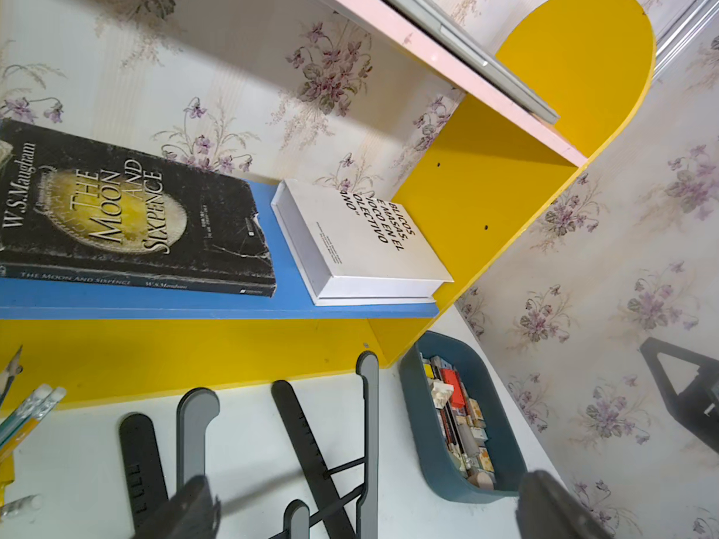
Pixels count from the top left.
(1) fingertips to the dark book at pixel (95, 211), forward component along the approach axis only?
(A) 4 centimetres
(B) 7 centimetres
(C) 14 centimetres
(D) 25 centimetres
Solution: D
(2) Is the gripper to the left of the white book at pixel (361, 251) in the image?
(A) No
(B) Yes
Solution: A
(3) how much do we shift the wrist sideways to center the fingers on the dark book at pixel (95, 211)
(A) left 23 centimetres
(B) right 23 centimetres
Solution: A
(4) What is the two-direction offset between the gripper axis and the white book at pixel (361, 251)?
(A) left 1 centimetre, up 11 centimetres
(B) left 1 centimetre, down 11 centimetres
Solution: B
